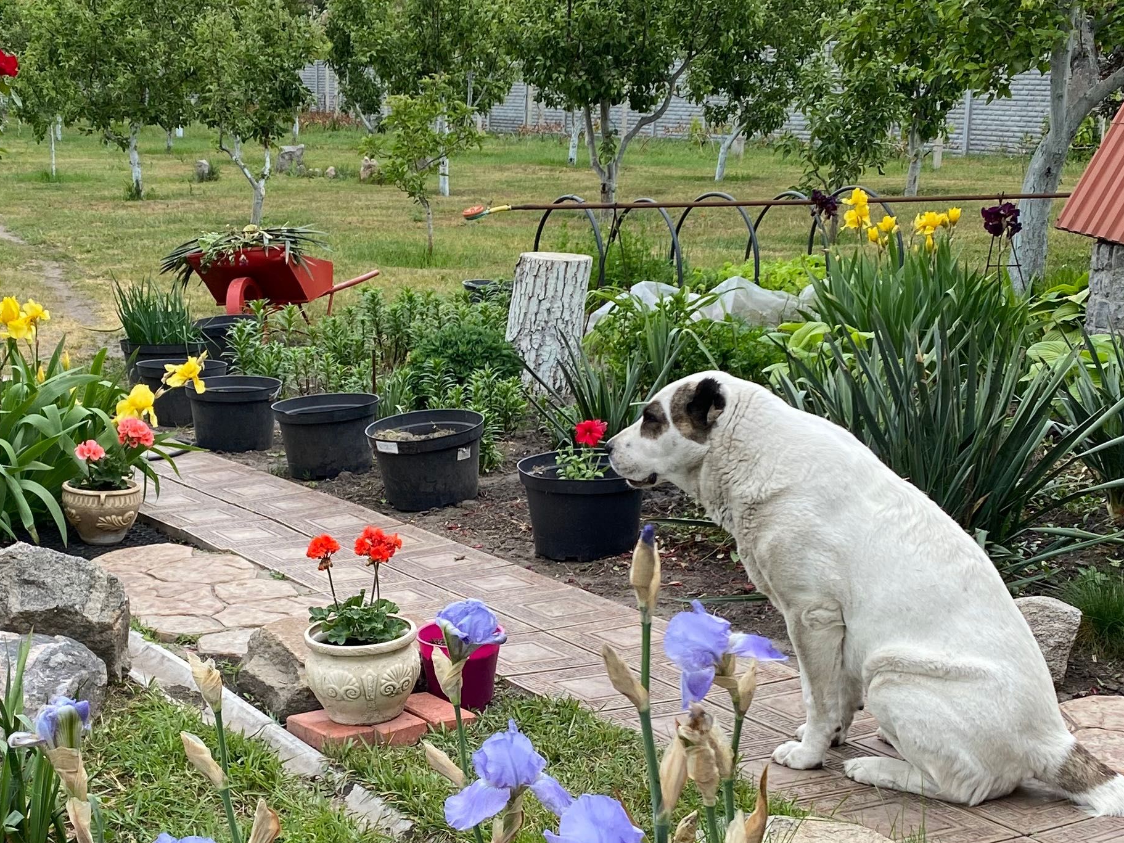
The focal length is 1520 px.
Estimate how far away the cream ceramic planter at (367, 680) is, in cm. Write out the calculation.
Edges: (304, 674), (417, 674)
Physical size ~ 34.1 cm
Size in pixels = 417 - 304 = 113 px
Depth = focal length * physical size / size in pixels = 1520 * 34.1 / 113 = 458.7 cm
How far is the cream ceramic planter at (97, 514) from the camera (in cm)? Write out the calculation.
Edges: (61, 502), (142, 502)
Physical size ~ 36.3 cm
Size in pixels = 142 - 61 = 81 px
Depth = focal length * physical size / size in pixels = 1520 * 36.3 / 81 = 681.2 cm
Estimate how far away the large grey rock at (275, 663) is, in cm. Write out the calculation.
Edges: (256, 629), (282, 720)
Physical size ~ 30.4 cm
Size in pixels = sqrt((282 - 256)**2 + (720 - 629)**2) = 95 px
Depth = focal length * physical size / size in pixels = 1520 * 30.4 / 95 = 486.4 cm
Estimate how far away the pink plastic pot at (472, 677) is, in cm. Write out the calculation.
Edges: (422, 625), (480, 713)
Physical size ~ 32.1 cm
Size in pixels = sqrt((480 - 422)**2 + (713 - 625)**2) = 105 px
Depth = focal length * physical size / size in pixels = 1520 * 32.1 / 105 = 464.7 cm
